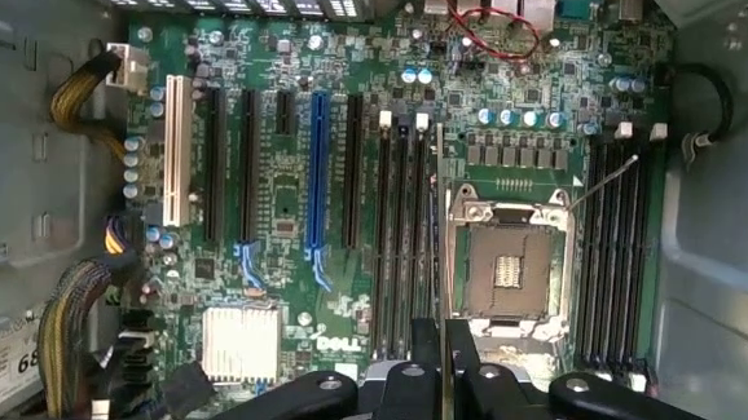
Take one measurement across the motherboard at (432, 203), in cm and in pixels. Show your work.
Physical size ~ 31.1 cm
Edge pixels: (139, 219), (660, 192)
Size in the image = sqrt((660 - 139)**2 + (219 - 192)**2) = 522 px
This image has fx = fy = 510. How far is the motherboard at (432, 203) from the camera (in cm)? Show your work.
Distance from the camera = focal length * physical size / size in the image = 510 * 31.1 / 522 = 30.4 cm
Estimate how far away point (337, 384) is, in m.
0.105
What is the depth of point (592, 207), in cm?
30.4
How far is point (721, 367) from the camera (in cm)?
24.8
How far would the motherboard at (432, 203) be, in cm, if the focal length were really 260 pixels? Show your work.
Distance from the camera = focal length * physical size / size in the image = 260 * 31.1 / 522 = 15.5 cm
